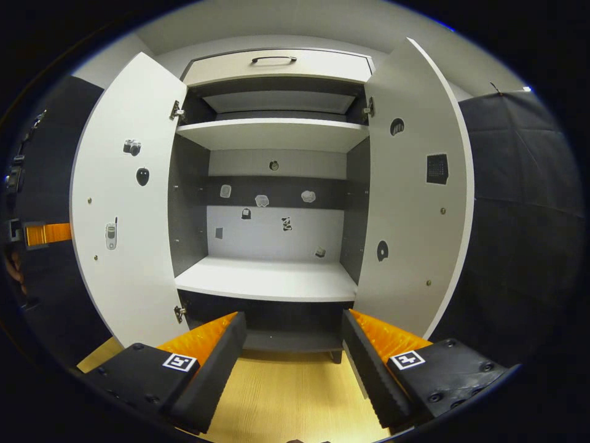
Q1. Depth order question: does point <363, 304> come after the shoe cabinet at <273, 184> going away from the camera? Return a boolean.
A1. False

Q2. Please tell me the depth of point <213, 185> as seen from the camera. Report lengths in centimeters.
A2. Roughly 67.0 centimeters.

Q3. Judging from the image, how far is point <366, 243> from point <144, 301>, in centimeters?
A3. Roughly 51.2 centimeters.

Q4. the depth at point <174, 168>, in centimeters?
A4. Roughly 43.6 centimeters.

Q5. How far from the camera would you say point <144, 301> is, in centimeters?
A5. Roughly 30.1 centimeters.

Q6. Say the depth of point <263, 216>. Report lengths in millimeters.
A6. Roughly 688 millimeters.

